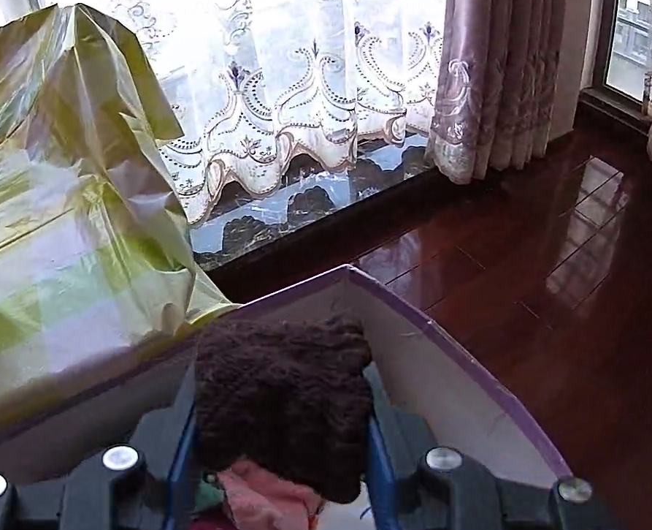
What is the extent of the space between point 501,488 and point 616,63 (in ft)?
6.989

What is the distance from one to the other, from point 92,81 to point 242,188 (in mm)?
823

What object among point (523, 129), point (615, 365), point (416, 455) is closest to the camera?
point (416, 455)

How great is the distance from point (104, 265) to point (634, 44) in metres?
2.038

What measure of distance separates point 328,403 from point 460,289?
1056mm

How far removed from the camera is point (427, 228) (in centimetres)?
125.1

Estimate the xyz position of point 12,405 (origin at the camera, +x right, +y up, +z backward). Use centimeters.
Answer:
(-19.2, -8.9, -21.9)

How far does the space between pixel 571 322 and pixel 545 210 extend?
438 millimetres

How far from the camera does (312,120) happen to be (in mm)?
1079

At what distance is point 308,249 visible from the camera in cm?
121.0

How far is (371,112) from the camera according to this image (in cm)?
117.5

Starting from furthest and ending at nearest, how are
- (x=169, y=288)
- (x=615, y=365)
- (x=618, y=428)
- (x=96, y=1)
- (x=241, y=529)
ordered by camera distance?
(x=615, y=365)
(x=618, y=428)
(x=96, y=1)
(x=169, y=288)
(x=241, y=529)

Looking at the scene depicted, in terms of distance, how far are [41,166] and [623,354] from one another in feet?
3.927

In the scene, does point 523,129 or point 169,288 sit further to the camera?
point 523,129

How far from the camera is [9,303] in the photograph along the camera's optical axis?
0.275m

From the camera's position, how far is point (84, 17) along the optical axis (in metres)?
0.341

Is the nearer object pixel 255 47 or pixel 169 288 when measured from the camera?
pixel 169 288

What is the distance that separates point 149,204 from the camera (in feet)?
1.037

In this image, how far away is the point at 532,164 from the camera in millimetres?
1450

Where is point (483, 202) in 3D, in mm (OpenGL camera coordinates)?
(488, 188, -1316)

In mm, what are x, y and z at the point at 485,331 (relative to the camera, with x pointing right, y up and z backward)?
(377, -155, -1001)

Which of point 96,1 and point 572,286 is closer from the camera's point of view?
point 96,1

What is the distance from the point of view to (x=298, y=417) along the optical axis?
0.308 ft
